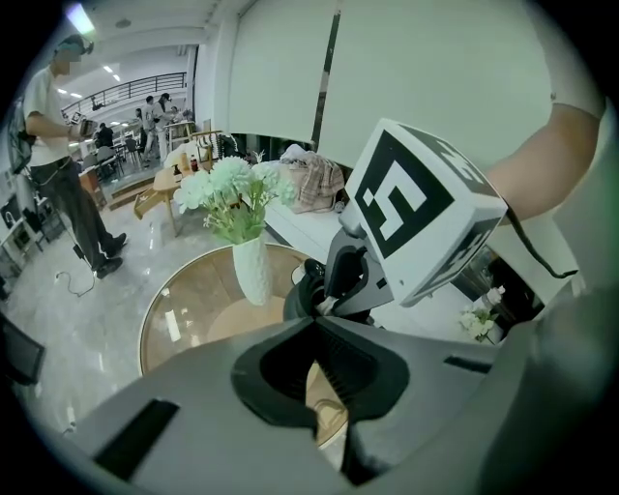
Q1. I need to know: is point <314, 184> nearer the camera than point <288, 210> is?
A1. Yes.

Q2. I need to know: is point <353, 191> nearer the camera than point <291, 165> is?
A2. Yes.

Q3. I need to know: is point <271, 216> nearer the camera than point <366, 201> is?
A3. No.

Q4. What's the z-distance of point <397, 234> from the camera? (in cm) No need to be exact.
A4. 9

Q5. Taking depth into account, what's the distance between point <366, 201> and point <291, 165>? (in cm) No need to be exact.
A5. 76

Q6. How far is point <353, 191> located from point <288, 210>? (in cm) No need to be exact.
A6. 83

